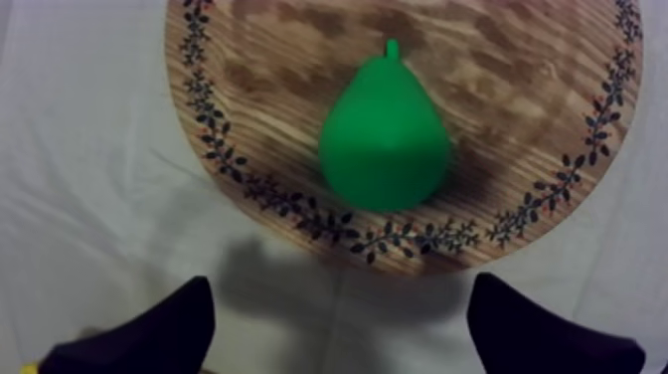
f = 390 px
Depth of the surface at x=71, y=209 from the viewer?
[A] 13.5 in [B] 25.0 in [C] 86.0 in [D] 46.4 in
A
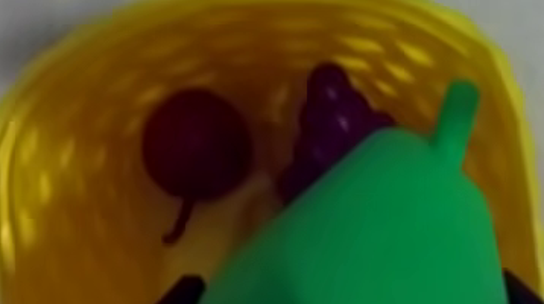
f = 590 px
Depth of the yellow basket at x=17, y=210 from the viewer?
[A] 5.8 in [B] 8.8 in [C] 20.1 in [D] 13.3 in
B
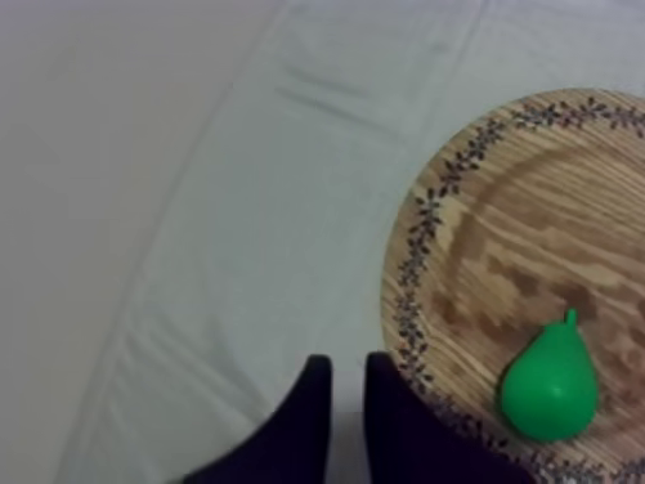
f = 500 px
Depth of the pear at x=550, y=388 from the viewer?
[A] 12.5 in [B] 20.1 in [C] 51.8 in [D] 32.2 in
A
